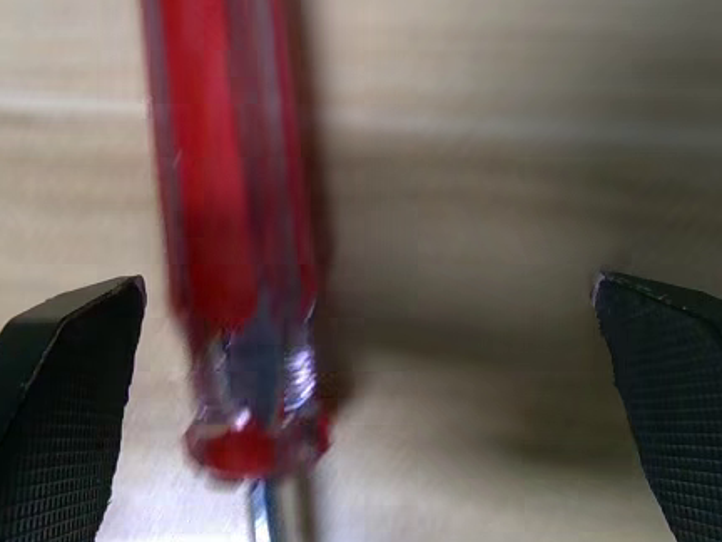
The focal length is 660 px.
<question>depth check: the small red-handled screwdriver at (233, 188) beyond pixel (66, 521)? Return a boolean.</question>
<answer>true</answer>
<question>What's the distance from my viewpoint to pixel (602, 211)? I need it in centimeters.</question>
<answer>Looks like 11.0 centimeters.</answer>
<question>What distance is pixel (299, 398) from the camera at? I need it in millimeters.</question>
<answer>About 104 millimeters.</answer>
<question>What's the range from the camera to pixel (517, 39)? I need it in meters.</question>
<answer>0.111 meters, roughly.</answer>
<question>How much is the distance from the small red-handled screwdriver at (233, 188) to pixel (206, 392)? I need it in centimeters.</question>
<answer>The distance is about 3.3 centimeters.</answer>
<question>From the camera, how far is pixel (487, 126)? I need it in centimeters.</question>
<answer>The depth is 11.1 centimeters.</answer>
